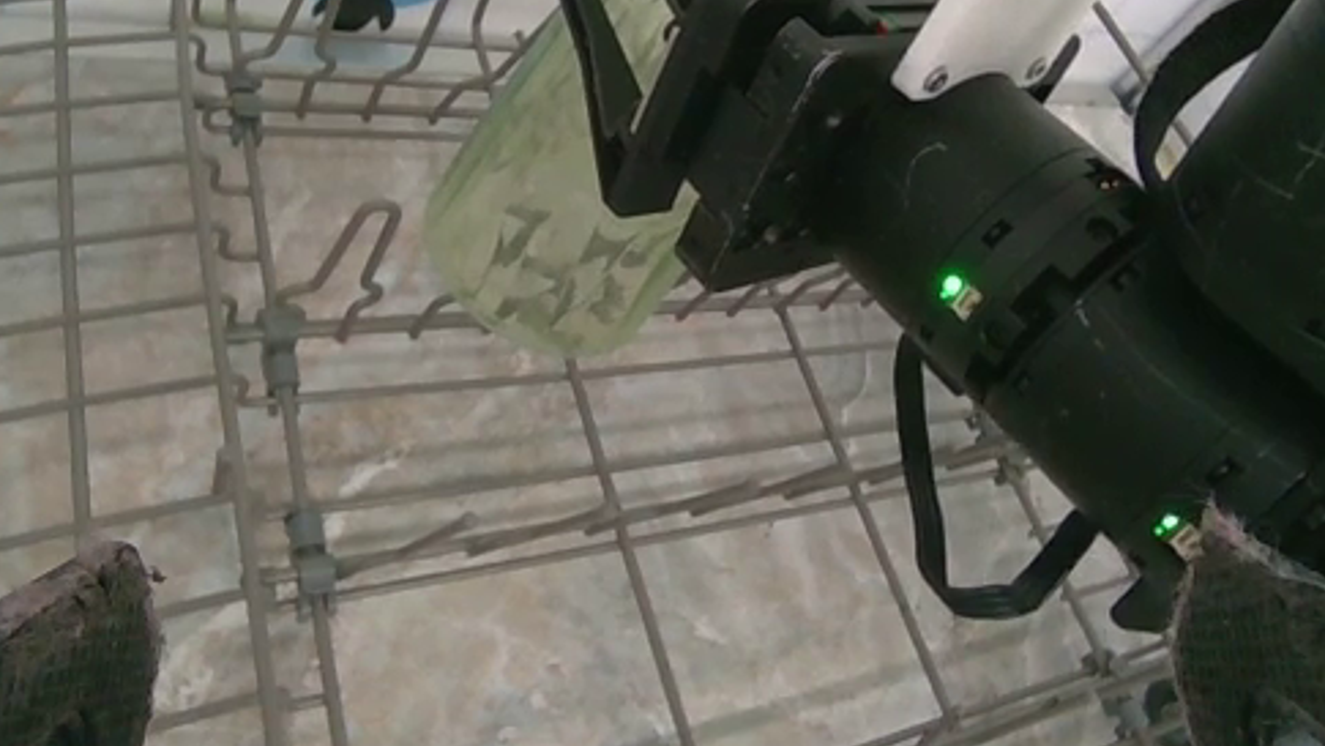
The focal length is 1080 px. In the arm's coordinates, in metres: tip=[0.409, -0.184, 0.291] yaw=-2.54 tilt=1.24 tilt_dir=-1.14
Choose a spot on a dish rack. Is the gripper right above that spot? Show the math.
Dish rack: pixel (280, 389)
Going straight down, the gripper lands: below the picture
Error right in the picture ≈ -0.028 m
Error up in the picture ≈ 0.160 m
Picture right, in the arm's axes = (cos(yaw), sin(yaw)) = (cos(-2.54), sin(-2.54)) = (-0.824, -0.566)
Picture up, in the arm's axes = (-sin(yaw), cos(yaw)) = (0.566, -0.824)
Move = error right × picture right + error up × picture up = -0.028 × (-0.824, -0.566) + 0.160 × (0.566, -0.824) = (0.114, -0.116) m
Target = tip + move = (0.409, -0.184) + (0.114, -0.116) = (0.523, -0.300) m
Length of the move = √(0.114² + (-0.116)²) = 0.163 m
Lined up (within 0.02 m)? 0.163 ≥ 0.02, so no
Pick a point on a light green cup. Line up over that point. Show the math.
Light green cup: pixel (558, 236)
Going straight down, the gripper lands: below the picture
Error right in the picture ≈ 0.034 m
Error up in the picture ≈ 0.170 m
Picture right, in the arm's axes = (cos(yaw), sin(yaw)) = (cos(-2.54), sin(-2.54)) = (-0.824, -0.566)
Picture up, in the arm's axes = (-sin(yaw), cos(yaw)) = (0.566, -0.824)
Move = error right × picture right + error up × picture up = 0.034 × (-0.824, -0.566) + 0.170 × (0.566, -0.824) = (0.068, -0.159) m
Target = tip + move = (0.409, -0.184) + (0.068, -0.159) = (0.477, -0.343) m
Length of the move = √(0.068² + (-0.159)²) = 0.173 m
Lined up already (within 0.02 m)? 0.173 ≥ 0.02, so no
